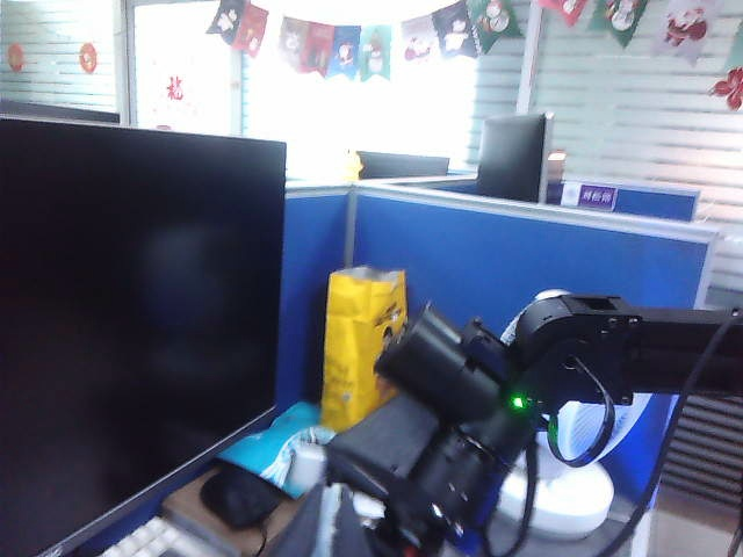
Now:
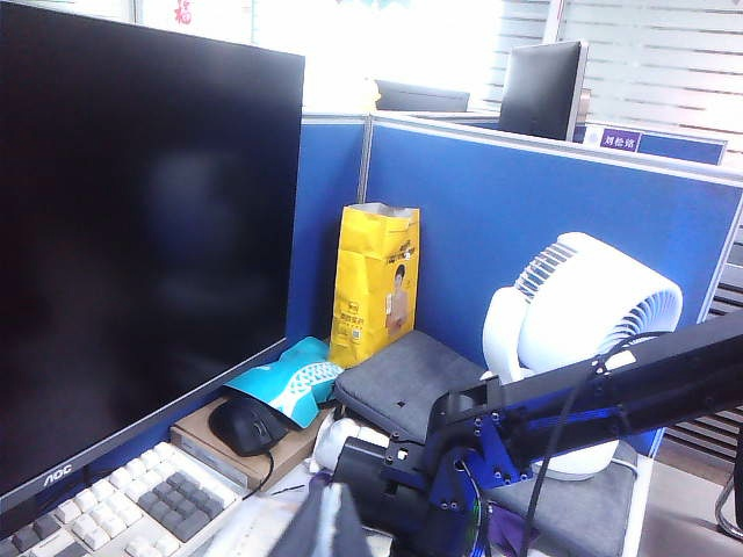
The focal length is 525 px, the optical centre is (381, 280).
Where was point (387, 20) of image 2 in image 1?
[369, 92]
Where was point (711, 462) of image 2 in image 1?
[714, 510]
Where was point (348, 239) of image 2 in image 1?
[336, 304]
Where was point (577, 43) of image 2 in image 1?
[541, 115]
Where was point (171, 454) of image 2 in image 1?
[162, 531]
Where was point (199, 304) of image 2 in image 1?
[188, 378]
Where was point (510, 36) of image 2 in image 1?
[485, 102]
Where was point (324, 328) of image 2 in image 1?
[315, 393]
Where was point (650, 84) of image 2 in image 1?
[621, 141]
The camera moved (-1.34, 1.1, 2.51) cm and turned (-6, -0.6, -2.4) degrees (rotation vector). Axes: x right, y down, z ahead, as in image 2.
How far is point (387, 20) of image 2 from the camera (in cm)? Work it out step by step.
Match in image 1: (369, 92)
Lens distortion: small
Without the rotation = (369, 92) rotated by (6, 0.6, 2.4) degrees = (384, 27)
Disparity in y = 27 - 20 = 7 px, too small to triangulate
Depth ≈ 226.8 cm
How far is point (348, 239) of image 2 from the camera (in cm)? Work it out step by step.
Match in image 1: (336, 304)
Lens distortion: small
Without the rotation = (336, 304) rotated by (6, 0.6, 2.4) degrees = (342, 247)
Disparity in y = 247 - 239 = 8 px, too small to triangulate
Depth ≈ 87.1 cm
